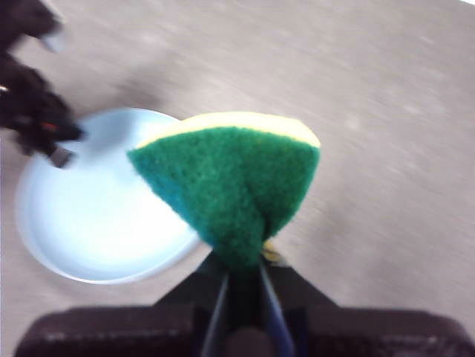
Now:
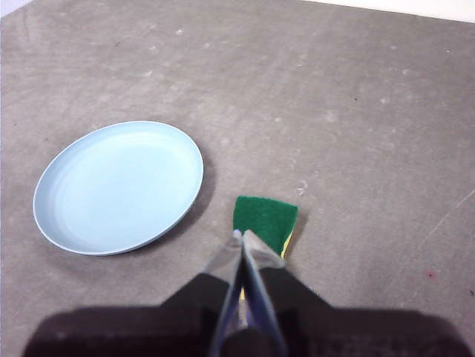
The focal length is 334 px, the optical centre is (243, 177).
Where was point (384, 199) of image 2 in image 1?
[401, 232]
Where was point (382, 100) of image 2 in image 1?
[410, 109]
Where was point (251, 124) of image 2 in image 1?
hidden
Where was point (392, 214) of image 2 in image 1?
[409, 250]
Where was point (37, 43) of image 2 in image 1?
out of view
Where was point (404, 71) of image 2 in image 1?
[435, 74]
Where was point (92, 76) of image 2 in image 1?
[83, 34]
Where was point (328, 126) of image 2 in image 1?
[350, 135]
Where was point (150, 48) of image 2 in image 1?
[155, 4]
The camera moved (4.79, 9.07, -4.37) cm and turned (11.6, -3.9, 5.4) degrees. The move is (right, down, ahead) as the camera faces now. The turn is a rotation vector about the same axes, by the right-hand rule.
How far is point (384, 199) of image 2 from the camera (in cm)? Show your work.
In image 1: (401, 232)
Lens distortion: small
With the camera's turn undone = (401, 232) rotated by (-11.6, 3.9, -5.4) degrees = (448, 290)
Parallax in y = 290 − 199 = 91 px
Pixels from centre = 290 − 177 = 113 px
Depth = (focal length × move down − pixels from centre × move ahead) ÷ parallax = (334 × 9.07 − 113 × (-4.37)) ÷ 91 = (3029.38 − (-493.81)) ÷ 91 = 3523.19 ÷ 91 = 38.7 cm
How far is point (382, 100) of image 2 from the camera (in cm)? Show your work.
In image 1: (410, 109)
Lens distortion: small
With the camera's turn undone = (410, 109) rotated by (-11.6, 3.9, -5.4) degrees = (431, 160)
Parallax in y = 160 − 100 = 60 px
Pixels from centre = 160 − 177 = -17 px
Depth = (focal length × move down − pixels from centre × move ahead) ÷ parallax = (334 × 9.07 − (-17) × (-4.37)) ÷ 60 = (3029.38 − 74.29) ÷ 60 = 2955.09 ÷ 60 = 49.3 cm
